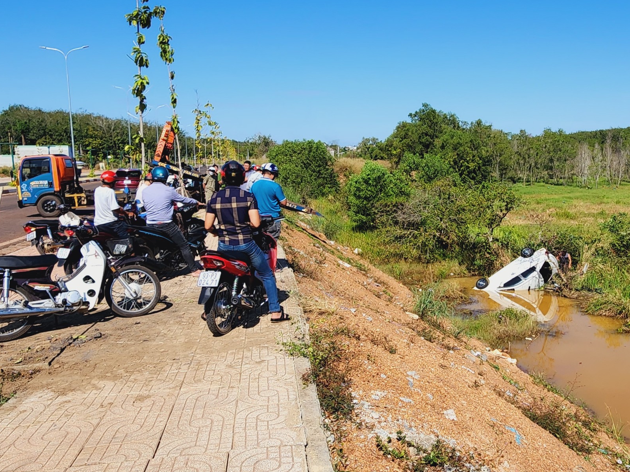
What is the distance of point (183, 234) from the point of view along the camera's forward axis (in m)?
8.34

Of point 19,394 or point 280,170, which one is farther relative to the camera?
point 280,170

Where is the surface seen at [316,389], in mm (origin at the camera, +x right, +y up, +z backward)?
(25, -1259, -4442)

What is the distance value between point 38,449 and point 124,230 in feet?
12.8

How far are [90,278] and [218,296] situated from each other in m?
1.62

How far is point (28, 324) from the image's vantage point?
6.22 meters

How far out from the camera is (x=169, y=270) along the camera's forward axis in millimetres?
8782

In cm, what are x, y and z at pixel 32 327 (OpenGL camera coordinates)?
(-313, -102, -650)

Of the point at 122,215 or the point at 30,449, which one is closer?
the point at 30,449

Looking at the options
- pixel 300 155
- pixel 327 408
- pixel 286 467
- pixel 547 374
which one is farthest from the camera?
pixel 300 155

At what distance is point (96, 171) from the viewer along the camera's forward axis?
47111mm

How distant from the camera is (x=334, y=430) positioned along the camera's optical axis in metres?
4.00

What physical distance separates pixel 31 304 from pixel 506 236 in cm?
1388

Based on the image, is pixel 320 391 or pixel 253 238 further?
pixel 253 238

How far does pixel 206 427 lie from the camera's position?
3.98 meters

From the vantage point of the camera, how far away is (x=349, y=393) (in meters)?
4.53

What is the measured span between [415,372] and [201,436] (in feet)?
7.79

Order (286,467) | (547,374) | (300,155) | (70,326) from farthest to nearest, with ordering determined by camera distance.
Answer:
1. (300,155)
2. (547,374)
3. (70,326)
4. (286,467)

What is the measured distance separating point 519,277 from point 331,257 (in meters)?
4.99

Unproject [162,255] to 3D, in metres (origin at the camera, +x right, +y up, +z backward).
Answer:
(-2.19, -0.28, -8.15)

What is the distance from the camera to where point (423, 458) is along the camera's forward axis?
3809 millimetres

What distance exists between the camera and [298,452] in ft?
11.7

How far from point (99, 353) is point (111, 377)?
2.29 ft
